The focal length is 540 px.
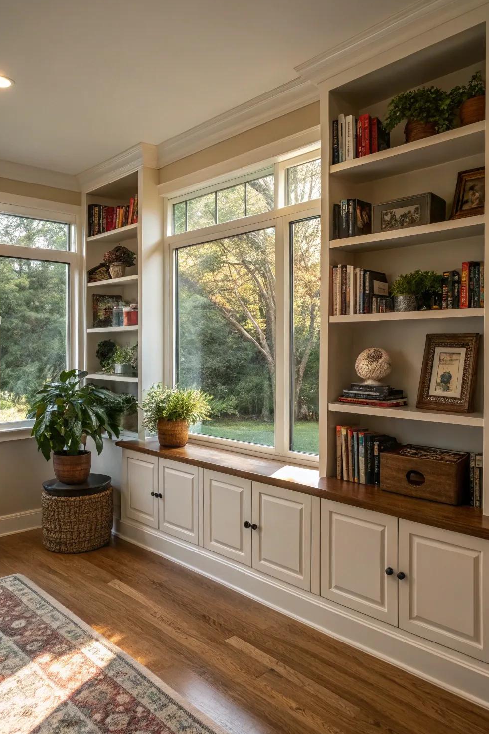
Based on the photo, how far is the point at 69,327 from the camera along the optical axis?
4.56m

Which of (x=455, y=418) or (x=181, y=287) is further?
(x=181, y=287)

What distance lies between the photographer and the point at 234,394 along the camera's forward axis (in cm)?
365

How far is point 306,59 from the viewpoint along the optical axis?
8.91 feet

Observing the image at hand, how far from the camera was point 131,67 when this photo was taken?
278 centimetres

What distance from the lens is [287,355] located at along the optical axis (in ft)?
10.7

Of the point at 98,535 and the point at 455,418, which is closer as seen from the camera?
the point at 455,418

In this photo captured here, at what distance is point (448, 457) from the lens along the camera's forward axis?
2.36 m

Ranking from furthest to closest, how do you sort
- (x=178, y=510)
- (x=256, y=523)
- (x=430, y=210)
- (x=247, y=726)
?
(x=178, y=510) → (x=256, y=523) → (x=430, y=210) → (x=247, y=726)

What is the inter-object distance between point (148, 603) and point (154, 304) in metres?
2.08

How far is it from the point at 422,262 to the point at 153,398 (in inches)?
76.6

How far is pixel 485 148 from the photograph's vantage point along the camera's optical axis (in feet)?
7.04

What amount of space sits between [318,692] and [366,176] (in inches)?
93.3

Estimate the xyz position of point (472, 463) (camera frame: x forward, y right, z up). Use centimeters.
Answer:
(229, 96, -41)

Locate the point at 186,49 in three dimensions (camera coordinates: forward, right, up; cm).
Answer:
(260, -28, 152)

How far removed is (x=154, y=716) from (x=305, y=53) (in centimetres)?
297

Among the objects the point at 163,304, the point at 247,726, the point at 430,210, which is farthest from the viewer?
the point at 163,304

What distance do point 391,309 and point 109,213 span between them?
270cm

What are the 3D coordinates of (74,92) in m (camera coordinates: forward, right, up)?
(3.07, -0.96, 1.54)

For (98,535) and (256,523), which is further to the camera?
(98,535)

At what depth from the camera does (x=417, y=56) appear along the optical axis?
238 centimetres

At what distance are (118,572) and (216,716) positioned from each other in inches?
58.8

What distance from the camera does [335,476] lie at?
2.79 meters
